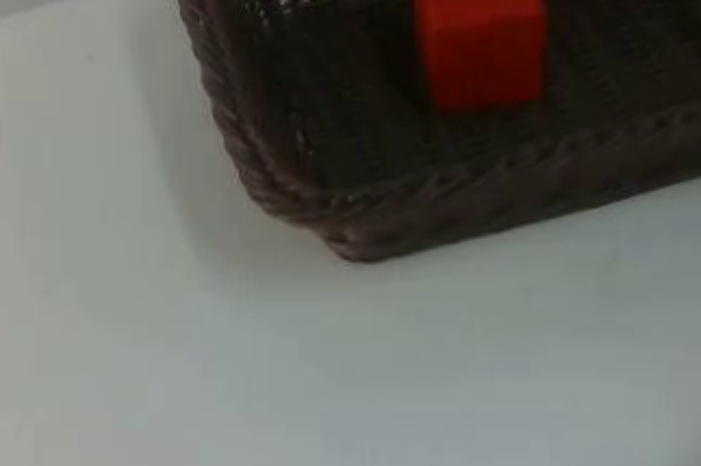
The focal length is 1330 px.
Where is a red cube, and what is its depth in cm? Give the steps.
Pixel: (480, 9)
Endpoints: (420, 36), (545, 20)
Span in pixels = √((545 − 420)² + (36 − 20)²) = 126 px
Physical span ≈ 5.3 cm
Distance from the camera = focal length × physical span / span in pixels = 1330 × 5.3 / 126 = 55.9 cm
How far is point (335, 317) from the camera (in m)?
0.56
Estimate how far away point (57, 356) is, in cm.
54.7
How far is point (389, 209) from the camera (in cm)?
50.2
